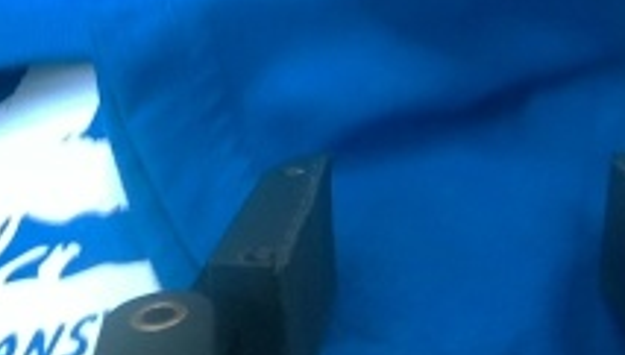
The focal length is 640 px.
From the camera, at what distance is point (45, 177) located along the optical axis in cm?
13.3

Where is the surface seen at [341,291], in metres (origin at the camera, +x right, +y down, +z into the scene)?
(0.004, 0.016, 0.091)

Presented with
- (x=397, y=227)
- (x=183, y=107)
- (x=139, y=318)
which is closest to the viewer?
(x=139, y=318)

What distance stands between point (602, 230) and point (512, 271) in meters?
0.02

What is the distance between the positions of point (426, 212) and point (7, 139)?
3.54 inches

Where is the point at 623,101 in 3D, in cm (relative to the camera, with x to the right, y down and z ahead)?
(5.5, -1.3, 10.5)

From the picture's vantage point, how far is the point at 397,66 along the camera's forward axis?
115mm

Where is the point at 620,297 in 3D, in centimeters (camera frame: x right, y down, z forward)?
(4.1, 1.6, 8.0)

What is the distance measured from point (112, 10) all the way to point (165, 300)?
0.270 ft

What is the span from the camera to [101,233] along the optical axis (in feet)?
0.38

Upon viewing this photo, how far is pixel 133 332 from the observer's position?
68 millimetres

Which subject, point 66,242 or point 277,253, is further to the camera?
point 66,242

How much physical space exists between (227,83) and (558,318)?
71 mm

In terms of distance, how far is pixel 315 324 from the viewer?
81 mm

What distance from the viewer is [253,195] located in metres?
0.09

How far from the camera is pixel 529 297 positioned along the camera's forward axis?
0.280 ft

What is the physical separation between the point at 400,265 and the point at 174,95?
0.175ft

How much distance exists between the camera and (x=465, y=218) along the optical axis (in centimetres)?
9.4

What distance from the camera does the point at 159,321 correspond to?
0.231 feet

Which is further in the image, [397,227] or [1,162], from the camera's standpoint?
[1,162]

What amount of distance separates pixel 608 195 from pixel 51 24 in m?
0.11

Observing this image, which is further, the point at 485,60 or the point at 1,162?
the point at 1,162

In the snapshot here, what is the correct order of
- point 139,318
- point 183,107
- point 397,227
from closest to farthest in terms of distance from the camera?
point 139,318
point 397,227
point 183,107
